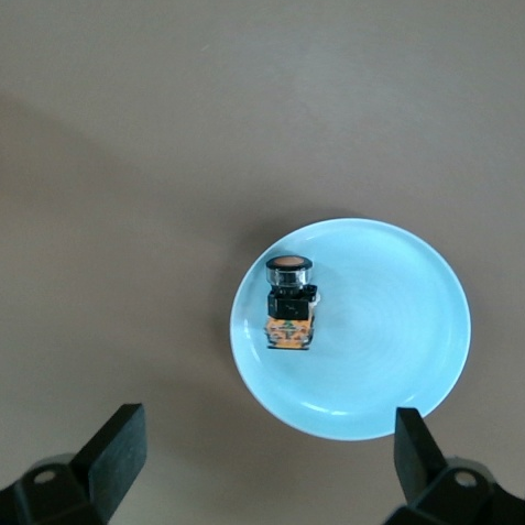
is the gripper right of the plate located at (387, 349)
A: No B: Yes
A
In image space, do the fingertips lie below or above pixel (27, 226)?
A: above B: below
B
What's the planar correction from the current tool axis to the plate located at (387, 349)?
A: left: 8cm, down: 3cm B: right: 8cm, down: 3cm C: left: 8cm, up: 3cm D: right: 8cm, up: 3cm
B
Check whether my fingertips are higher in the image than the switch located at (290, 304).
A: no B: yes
A
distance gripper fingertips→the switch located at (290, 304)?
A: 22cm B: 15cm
B
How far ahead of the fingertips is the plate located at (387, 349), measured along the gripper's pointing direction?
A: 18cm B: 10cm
A
